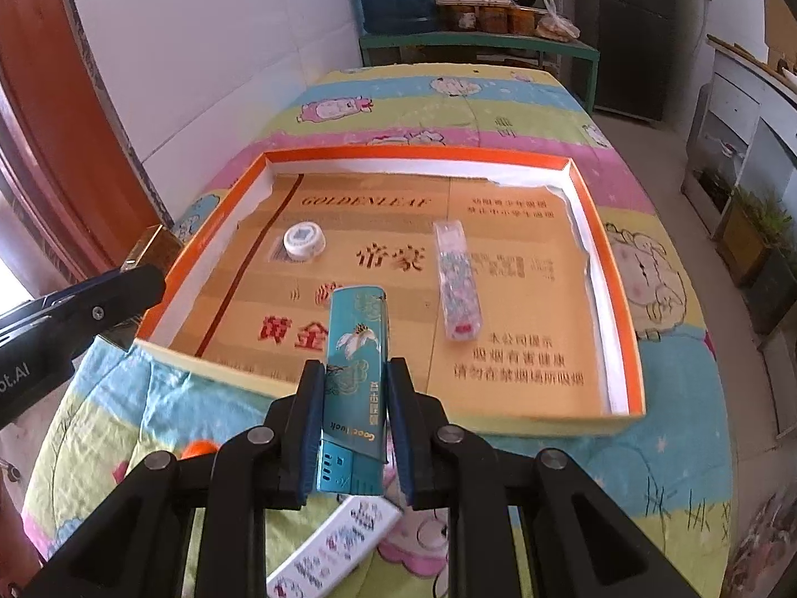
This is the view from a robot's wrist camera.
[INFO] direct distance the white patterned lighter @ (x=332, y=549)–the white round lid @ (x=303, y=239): 198 mm
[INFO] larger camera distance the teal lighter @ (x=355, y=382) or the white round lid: The white round lid
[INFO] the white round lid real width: 31 mm
